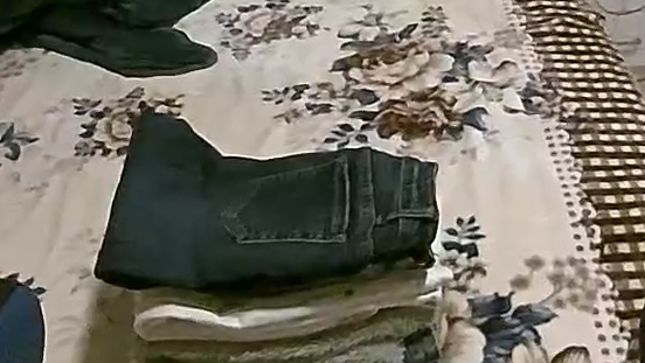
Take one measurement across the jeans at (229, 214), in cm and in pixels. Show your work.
Actual size ≈ 30.7 cm
Opposite edges: (114, 195), (430, 249)
Size in the image = √((430 - 114)² + (249 - 195)²) = 321 px
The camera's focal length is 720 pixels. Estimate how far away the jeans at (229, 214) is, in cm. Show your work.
Distance from the camera = focal length · actual size / size in the image = 720 · 30.7 / 321 = 68.9 cm
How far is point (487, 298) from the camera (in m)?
0.83
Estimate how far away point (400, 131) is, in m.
1.11
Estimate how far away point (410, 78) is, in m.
1.23
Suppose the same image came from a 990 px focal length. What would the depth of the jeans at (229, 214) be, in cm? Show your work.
Distance from the camera = focal length · actual size / size in the image = 990 · 30.7 / 321 = 94.7 cm
